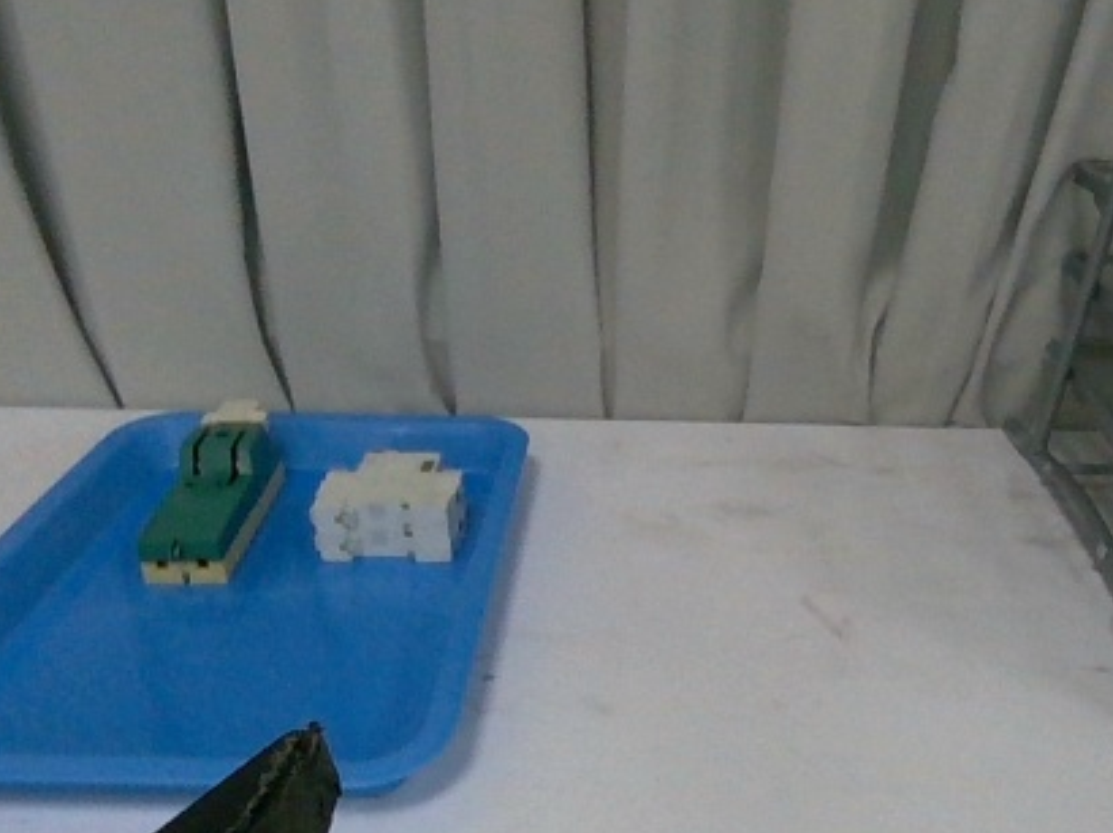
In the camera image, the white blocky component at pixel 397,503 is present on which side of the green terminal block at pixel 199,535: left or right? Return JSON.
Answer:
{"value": "right"}
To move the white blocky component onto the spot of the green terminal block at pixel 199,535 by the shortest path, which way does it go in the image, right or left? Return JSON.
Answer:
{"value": "left"}
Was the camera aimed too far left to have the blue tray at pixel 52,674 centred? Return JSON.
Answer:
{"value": "no"}
